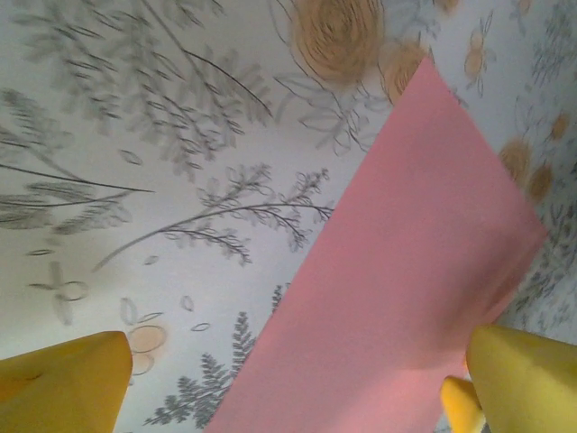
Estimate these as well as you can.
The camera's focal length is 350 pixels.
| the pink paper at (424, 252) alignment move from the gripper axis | Right by 69mm / down by 28mm. |
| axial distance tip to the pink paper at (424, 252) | 92mm. |
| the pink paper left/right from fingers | Right by 69mm. |
